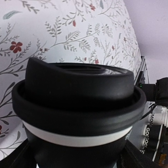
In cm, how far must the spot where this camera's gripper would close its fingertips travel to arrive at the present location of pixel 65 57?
10.9

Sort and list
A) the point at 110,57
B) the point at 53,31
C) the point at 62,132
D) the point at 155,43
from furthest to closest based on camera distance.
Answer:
1. the point at 155,43
2. the point at 110,57
3. the point at 53,31
4. the point at 62,132

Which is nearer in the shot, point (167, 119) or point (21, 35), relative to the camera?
point (21, 35)

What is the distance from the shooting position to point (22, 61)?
0.373 feet

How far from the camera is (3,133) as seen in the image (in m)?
0.096

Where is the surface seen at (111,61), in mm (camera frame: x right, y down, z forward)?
(61, -51, 258)

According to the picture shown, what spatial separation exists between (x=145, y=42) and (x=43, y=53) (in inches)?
19.79

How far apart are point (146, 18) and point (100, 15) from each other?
0.310 meters

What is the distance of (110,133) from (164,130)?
2.132 ft

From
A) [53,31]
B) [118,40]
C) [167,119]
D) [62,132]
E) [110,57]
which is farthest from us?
[167,119]

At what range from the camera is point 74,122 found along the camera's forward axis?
0.042 metres

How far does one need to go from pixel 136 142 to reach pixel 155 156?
17.9 centimetres

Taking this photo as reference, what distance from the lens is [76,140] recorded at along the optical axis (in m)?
0.048

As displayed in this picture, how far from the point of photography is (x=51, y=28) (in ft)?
0.461

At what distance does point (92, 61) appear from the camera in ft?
0.674

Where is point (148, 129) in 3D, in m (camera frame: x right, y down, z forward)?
(0.344, 0.243, 0.542)

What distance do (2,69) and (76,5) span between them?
0.157m

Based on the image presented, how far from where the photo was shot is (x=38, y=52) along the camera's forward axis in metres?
0.127

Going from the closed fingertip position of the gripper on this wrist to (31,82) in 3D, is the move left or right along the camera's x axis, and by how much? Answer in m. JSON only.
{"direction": "left", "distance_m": 0.020}

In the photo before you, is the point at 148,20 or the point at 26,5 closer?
the point at 26,5

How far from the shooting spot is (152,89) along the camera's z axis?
0.357 metres

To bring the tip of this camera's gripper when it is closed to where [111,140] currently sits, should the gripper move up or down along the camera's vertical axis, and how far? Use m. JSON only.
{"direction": "up", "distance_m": 0.023}

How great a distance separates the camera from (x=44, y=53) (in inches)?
5.30

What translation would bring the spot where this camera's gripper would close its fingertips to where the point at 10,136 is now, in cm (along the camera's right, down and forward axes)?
(-7.1, 0.6, 0.7)

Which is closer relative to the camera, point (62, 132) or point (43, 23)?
point (62, 132)

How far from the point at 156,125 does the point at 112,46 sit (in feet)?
1.697

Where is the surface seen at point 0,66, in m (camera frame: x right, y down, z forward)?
(-0.081, -0.017, 0.095)
